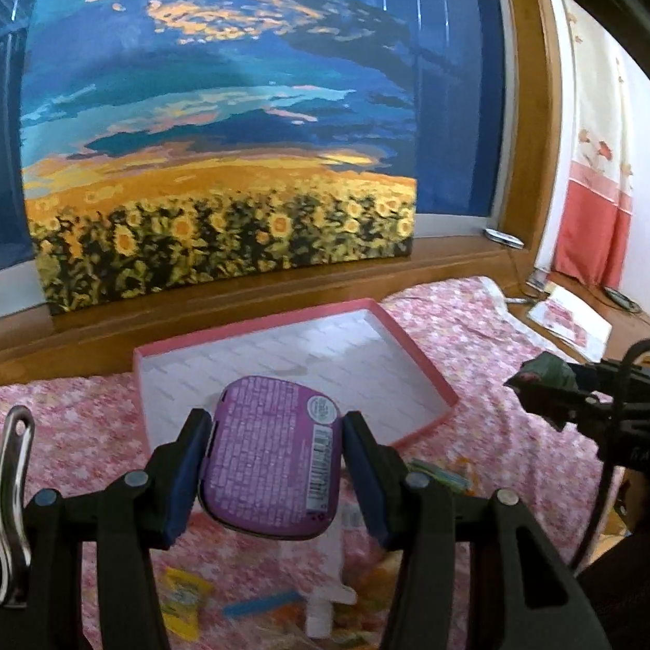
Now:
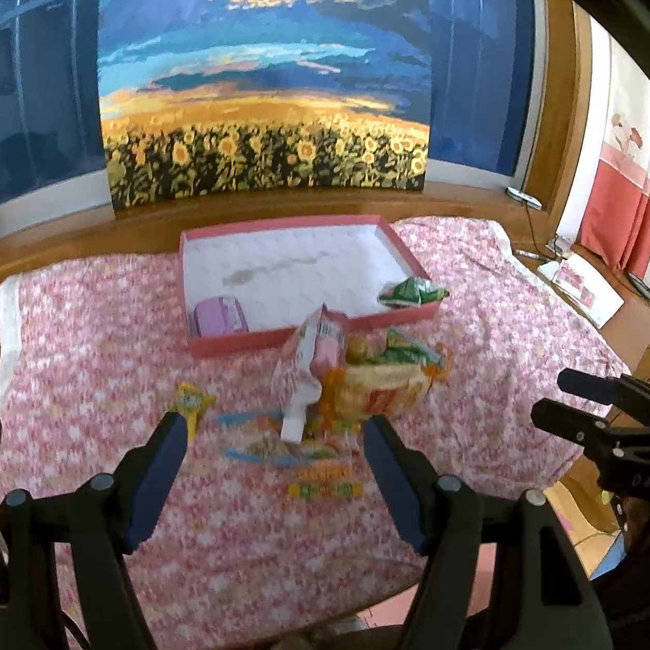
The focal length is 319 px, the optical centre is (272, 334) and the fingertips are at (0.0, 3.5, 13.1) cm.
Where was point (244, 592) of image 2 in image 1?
out of view
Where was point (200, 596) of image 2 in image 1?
out of view
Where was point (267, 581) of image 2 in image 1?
out of view
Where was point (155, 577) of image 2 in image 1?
out of view
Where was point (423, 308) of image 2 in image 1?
[439, 419]
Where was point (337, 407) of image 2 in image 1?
[370, 594]
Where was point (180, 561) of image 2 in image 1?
out of view
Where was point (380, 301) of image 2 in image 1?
[387, 414]
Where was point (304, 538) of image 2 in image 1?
out of view
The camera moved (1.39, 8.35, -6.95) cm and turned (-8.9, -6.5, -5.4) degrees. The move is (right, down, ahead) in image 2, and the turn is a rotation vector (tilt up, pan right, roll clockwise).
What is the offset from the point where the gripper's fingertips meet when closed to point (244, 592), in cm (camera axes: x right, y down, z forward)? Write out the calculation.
Same point in image 1: out of view, so can't triangulate
Estimated depth ≈ 14.8 cm
Right of the camera ≈ -1.7 cm
Down from the camera ≈ 15.8 cm
Offset = (right, down, depth) − fingertips = (-1.7, 15.8, 14.8) − (0.0, 3.5, 13.1) = (-1.7, 12.3, 1.7) cm
Between the fingers? no
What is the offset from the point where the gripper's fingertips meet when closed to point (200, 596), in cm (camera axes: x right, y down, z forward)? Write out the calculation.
Same point in image 1: out of view, so can't triangulate
Estimated depth ≈ 14.4 cm
Right of the camera ≈ -4.5 cm
Down from the camera ≈ 16.1 cm
Offset = (right, down, depth) − fingertips = (-4.5, 16.1, 14.4) − (0.0, 3.5, 13.1) = (-4.5, 12.6, 1.3) cm
Between the fingers? no
